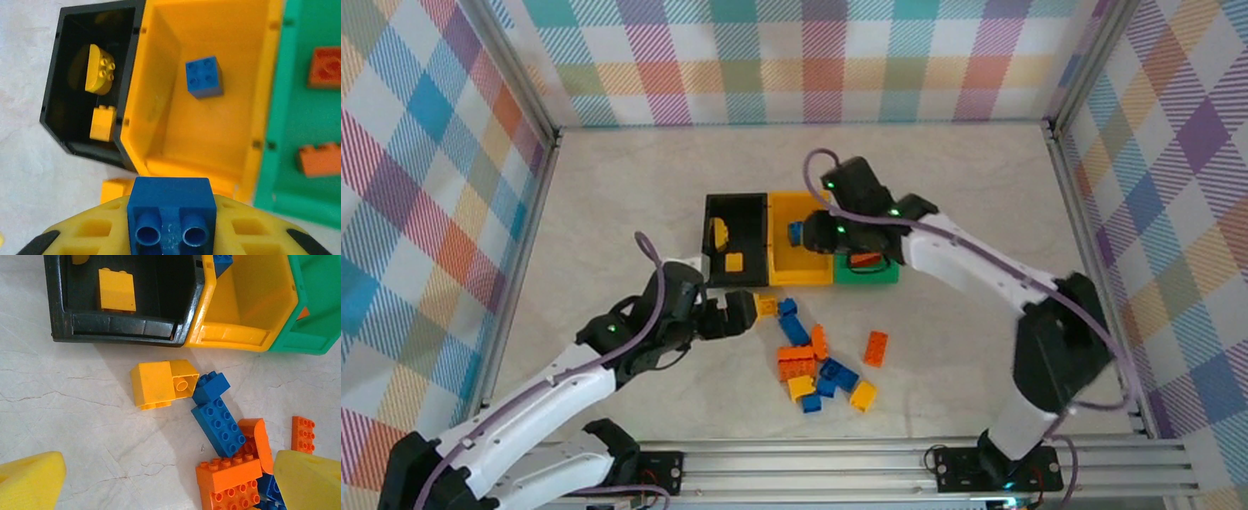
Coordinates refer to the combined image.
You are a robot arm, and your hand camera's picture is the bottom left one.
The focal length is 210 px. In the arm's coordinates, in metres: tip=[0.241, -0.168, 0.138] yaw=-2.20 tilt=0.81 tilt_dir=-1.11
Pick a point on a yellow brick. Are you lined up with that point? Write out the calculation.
Yellow brick: at (154, 384)
Spot straight below the gripper: (114, 447)
Gap right in the image ≈ 0.028 m
Gap up in the image ≈ 0.057 m
Image right, in the arm's axes = (cos(yaw), sin(yaw)) = (cos(-2.20), sin(-2.20)) = (-0.589, -0.808)
Image up, in the arm's axes = (-sin(yaw), cos(yaw)) = (0.808, -0.589)
Move = gap right × image right + gap up × image up = 0.028 × (-0.589, -0.808) + 0.057 × (0.808, -0.589) = (0.030, -0.056) m
Goal = tip + move = (0.241, -0.168) + (0.030, -0.056) = (0.271, -0.224) m
Distance to move = √(0.030² + (-0.056)²) = 0.064 m
Lined up (within 0.02 m)? 0.064 ≥ 0.02, so no
